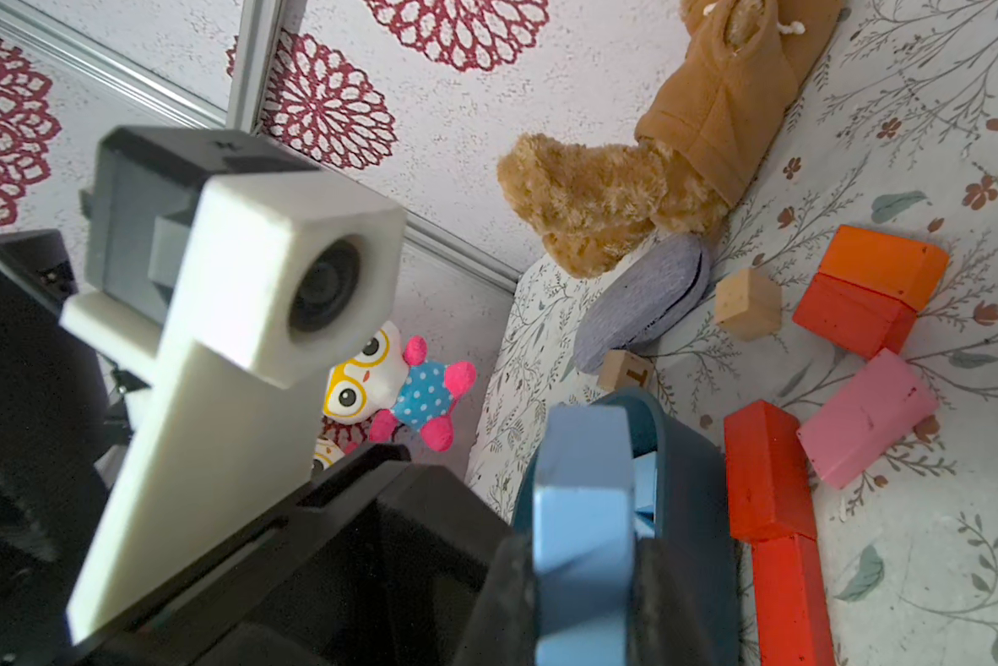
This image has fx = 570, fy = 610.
Query: Report fingertip-to-blue block seen at (x=564, y=657) range.
Result: about 1.8 centimetres
Query: How long is a straight line from the fingertips to the grey pouch?
Result: about 33.8 centimetres
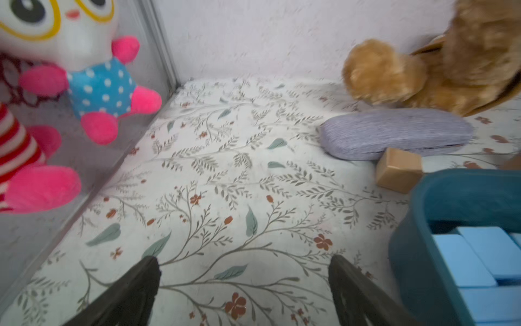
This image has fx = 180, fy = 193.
Query: Report fingertip-to-tan cube seen at (x=399, y=166) range.
Result: about 17.3 centimetres
Query: How long is a straight line from the fingertips to the blue block seen at (x=454, y=254)?
Result: about 13.2 centimetres
